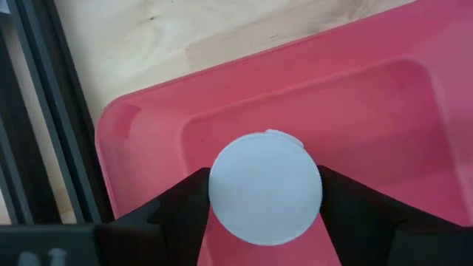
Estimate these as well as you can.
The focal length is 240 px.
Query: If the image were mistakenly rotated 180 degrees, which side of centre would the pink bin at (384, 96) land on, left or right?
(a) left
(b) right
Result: a
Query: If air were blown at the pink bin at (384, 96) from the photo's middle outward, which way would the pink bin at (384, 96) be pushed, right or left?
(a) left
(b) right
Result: b
